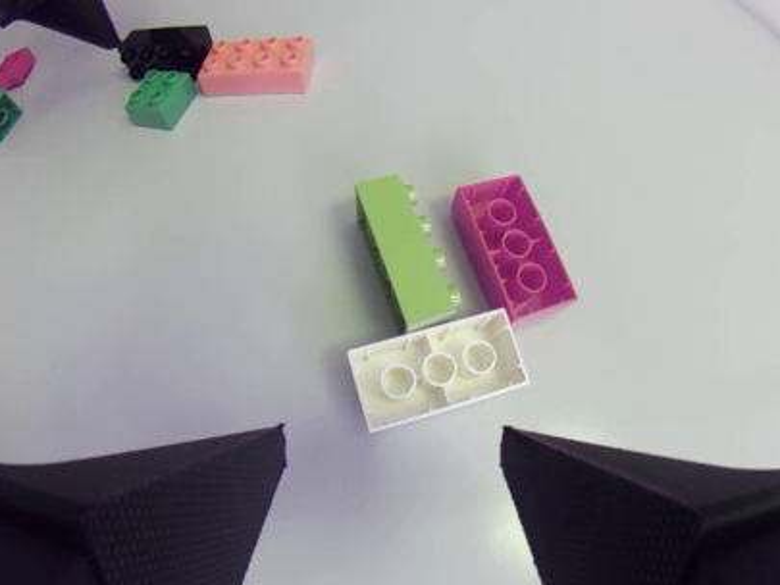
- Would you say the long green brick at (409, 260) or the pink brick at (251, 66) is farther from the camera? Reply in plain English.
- That would be the pink brick.
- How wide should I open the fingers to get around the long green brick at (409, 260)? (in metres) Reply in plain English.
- 0.021 meters
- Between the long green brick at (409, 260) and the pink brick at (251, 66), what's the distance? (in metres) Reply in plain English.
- Close to 0.152 meters.
